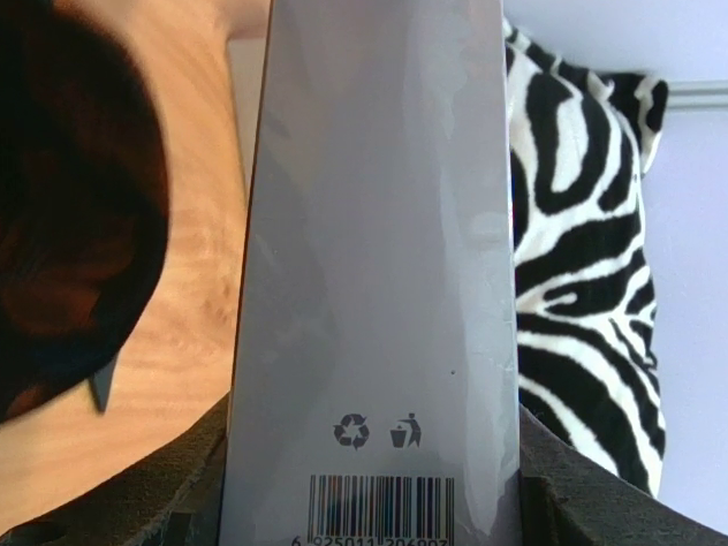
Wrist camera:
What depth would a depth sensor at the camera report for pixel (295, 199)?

11.3 cm

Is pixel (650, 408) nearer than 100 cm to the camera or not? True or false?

true

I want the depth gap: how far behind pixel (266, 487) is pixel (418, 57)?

2.5 cm

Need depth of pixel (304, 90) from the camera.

12.0 cm

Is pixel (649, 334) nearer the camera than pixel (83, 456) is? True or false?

false

